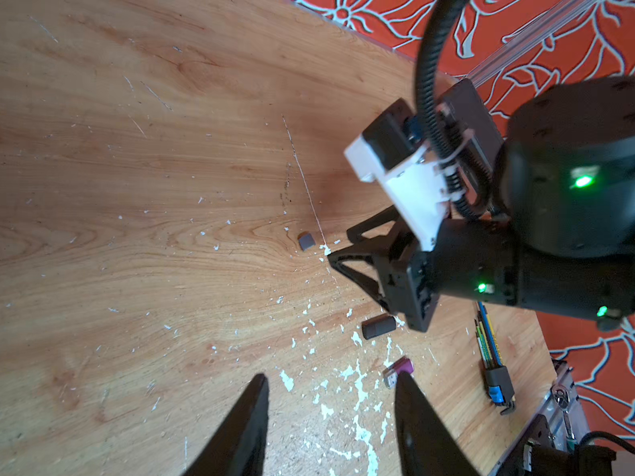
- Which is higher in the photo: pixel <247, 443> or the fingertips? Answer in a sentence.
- The fingertips are higher in the photo.
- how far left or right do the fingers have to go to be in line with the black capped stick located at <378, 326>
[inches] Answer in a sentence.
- The lateral move that lines the hand up with the black capped stick located at <378, 326> is 2.3 in right.
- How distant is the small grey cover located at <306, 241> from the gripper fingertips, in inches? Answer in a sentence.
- The separation between the fingertips and the small grey cover located at <306, 241> measures 9.1 in.
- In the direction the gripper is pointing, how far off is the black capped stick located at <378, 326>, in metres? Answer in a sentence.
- Moving straight along its axis, the tool tip reaches the level of the black capped stick located at <378, 326> after 0.194 m.
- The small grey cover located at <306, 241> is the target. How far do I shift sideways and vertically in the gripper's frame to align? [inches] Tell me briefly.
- Go 1.2 in left and 2.5 in down.
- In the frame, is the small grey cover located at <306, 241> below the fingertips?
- No.
